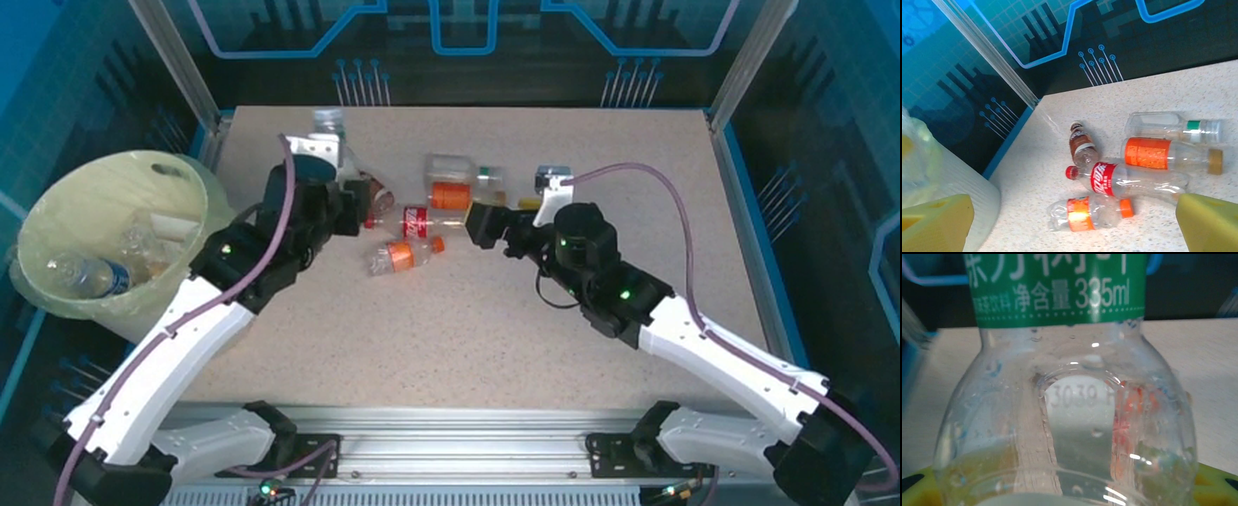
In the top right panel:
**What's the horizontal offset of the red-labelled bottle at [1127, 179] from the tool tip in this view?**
Right by 9.6 cm

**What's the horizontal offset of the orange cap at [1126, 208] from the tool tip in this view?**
Right by 9.1 cm

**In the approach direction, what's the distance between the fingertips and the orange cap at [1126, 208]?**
17.7 cm

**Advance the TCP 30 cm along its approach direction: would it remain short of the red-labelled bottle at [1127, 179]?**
No

